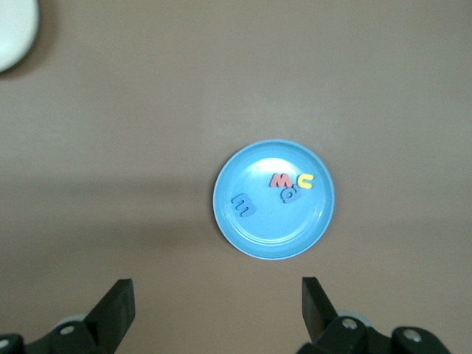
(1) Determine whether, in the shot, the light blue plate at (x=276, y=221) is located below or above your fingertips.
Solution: above
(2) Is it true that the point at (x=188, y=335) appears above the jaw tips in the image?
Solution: no
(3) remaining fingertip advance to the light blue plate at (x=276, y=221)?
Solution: 12.4 inches
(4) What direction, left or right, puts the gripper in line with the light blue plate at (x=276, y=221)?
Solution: right
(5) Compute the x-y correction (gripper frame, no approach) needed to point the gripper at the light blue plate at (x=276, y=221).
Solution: 3.1 inches to the right, then 2.0 inches down
